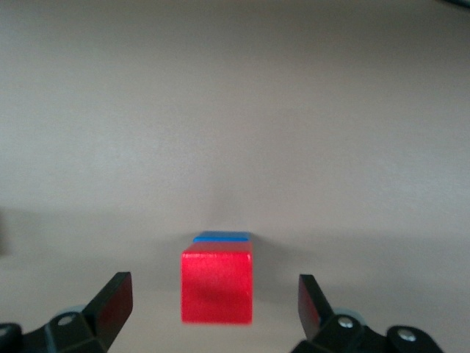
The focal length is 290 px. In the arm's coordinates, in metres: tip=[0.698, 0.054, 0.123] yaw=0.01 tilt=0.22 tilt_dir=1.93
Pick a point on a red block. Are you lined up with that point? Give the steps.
Red block: pixel (216, 268)
Going straight down, the gripper lands at: (223, 269)
Gap right in the picture: about -0.005 m
Gap up in the picture: about 0.001 m
Picture right, in the arm's axes = (cos(yaw), sin(yaw)) = (cos(0.01), sin(0.01)) = (1.000, 0.010)
Picture up, in the arm's axes = (-sin(yaw), cos(yaw)) = (-0.010, 1.000)
Move = gap right * picture right + gap up * picture up = -0.005 * (1.000, 0.010) + 0.001 * (-0.010, 1.000) = (-0.005, 0.001) m
Goal = tip + move = (0.698, 0.054) + (-0.005, 0.001) = (0.693, 0.055) m
Distance to move = sqrt((-0.005)^2 + 0.001^2) = 0.005 m
Lined up (within 0.02 m)? 0.005 < 0.02, so yes
